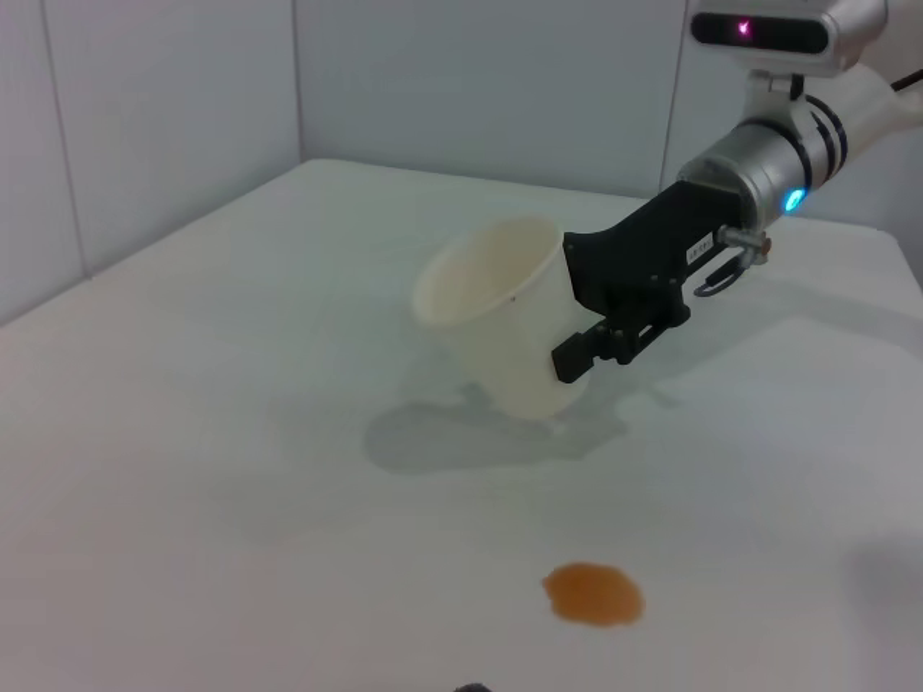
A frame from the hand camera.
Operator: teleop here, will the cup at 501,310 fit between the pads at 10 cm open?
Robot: Yes.
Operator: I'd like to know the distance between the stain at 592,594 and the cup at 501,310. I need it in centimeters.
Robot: Roughly 12.6 cm.
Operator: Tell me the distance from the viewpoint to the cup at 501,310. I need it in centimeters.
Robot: Roughly 38.6 cm.
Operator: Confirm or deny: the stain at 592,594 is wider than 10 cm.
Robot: No.
